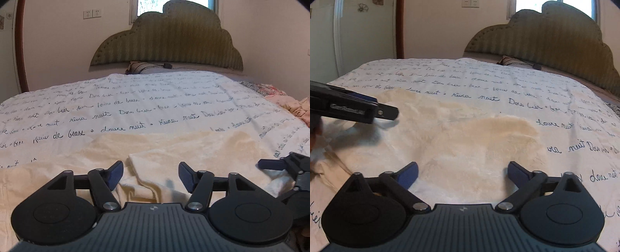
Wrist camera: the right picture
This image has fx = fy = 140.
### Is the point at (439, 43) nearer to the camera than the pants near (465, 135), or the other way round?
The pants near (465, 135).

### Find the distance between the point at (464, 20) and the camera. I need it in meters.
Approx. 1.146 meters.

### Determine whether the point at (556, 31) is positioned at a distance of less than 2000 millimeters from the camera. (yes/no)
Yes.

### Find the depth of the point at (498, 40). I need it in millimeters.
Approx. 1180 millimeters.

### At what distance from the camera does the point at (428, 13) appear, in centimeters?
Approx. 112.1 centimeters.

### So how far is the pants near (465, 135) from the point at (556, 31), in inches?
Approx. 61.6 inches.

